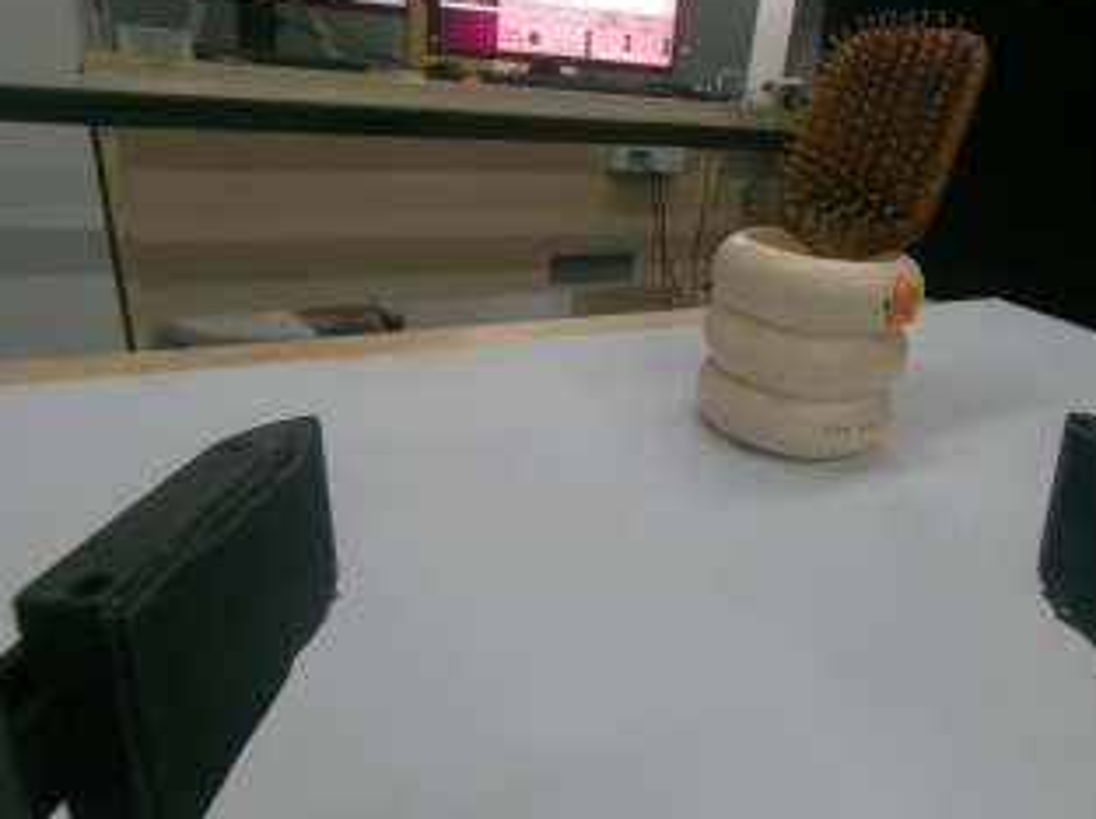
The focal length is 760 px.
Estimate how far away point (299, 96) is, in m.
1.25
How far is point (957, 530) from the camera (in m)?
0.33
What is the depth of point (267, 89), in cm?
122.3
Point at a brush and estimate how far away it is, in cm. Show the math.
Pixel: (873, 152)
Endpoints: (808, 107), (951, 163)
Apparent size = √((951 − 808)² + (163 − 107)²) = 154 px
Actual size ≈ 7.5 cm
Depth = focal length × actual size ÷ apparent size = 760 × 7.5 ÷ 154 = 37.0 cm
